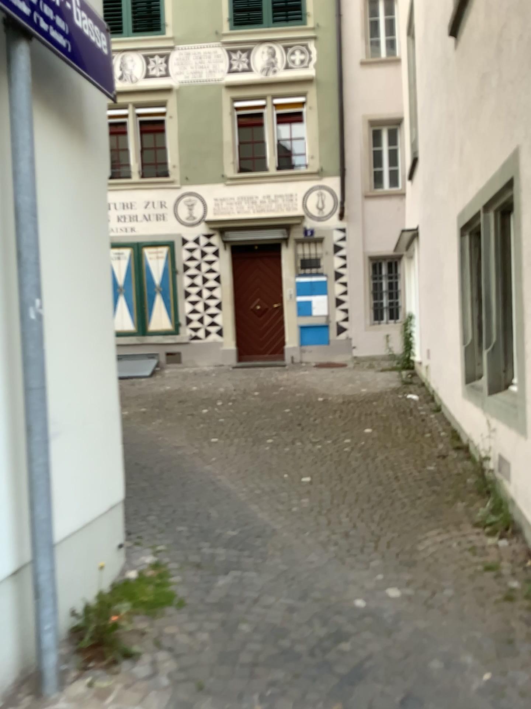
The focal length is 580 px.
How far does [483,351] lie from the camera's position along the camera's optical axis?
4.37 m

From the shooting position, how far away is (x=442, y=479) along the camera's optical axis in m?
4.50

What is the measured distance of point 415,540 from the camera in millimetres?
3549

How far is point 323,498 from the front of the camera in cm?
430

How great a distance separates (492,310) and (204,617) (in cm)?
283

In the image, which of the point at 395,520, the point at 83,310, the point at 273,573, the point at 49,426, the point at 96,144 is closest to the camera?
the point at 49,426

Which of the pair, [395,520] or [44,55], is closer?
[44,55]

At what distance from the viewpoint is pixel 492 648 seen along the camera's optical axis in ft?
8.07

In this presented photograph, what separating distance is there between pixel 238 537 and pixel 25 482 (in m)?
1.78

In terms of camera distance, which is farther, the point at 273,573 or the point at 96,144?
the point at 273,573

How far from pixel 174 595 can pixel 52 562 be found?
75cm

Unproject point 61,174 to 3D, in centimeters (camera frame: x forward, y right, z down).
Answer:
(254, -89, -77)

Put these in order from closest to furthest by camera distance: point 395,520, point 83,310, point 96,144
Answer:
point 83,310 < point 96,144 < point 395,520

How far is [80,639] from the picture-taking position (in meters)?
2.34

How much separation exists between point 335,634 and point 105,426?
1.44m

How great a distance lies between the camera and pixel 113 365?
117 inches

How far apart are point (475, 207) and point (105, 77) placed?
2875 millimetres

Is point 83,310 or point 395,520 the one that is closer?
point 83,310

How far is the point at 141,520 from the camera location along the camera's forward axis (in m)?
3.84

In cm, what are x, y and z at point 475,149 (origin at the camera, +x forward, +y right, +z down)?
(442, 158, -154)

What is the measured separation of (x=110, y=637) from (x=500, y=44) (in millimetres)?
3890

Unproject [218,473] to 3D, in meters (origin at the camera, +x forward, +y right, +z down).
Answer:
(4.95, -0.41, 1.03)

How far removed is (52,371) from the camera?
95.6 inches
